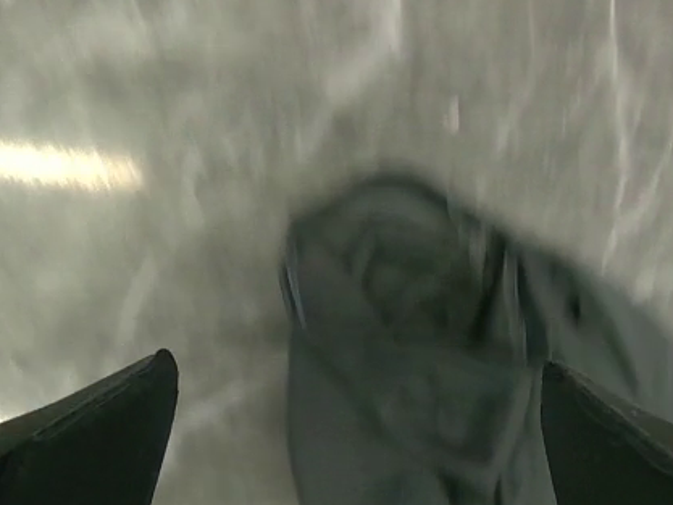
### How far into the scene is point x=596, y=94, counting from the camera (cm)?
29.6 cm

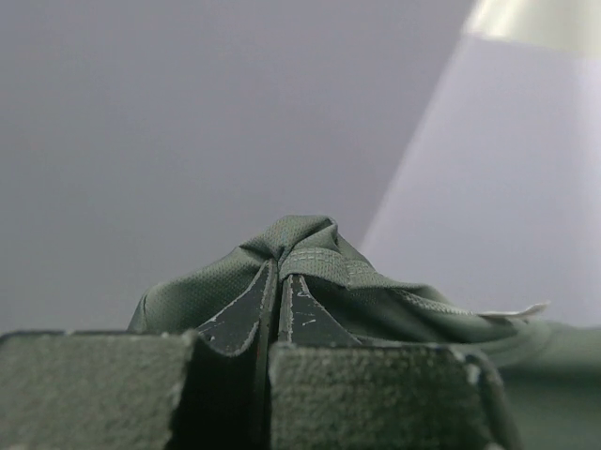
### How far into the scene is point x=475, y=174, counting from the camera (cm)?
79.8 cm

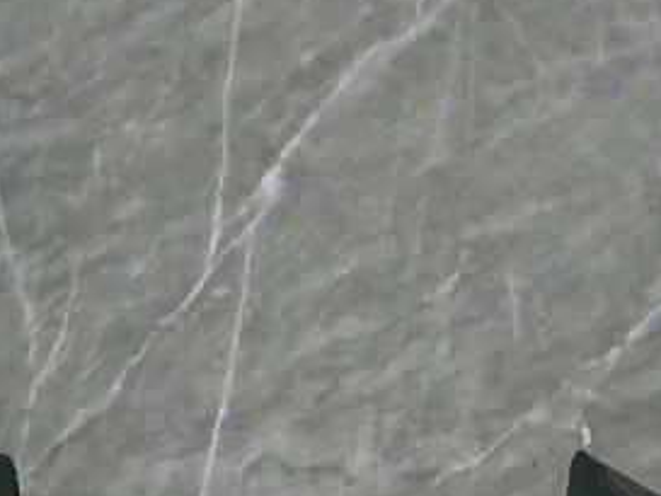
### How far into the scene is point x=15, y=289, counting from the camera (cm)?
48.3 cm

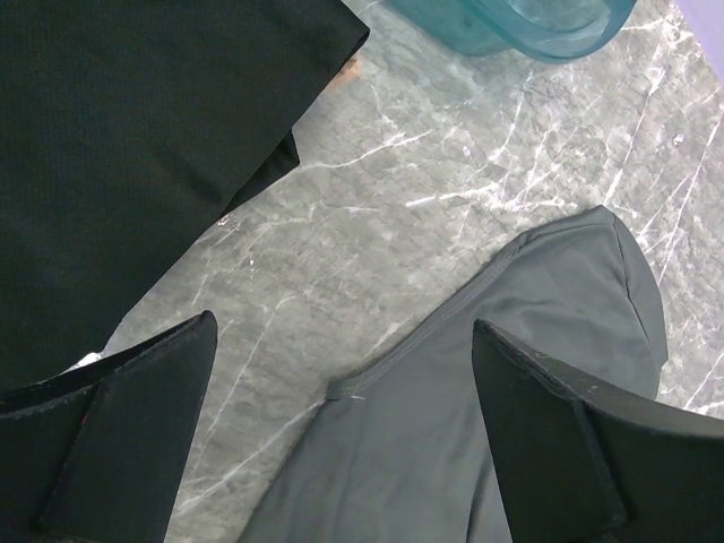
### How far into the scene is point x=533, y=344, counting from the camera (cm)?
35.8 cm

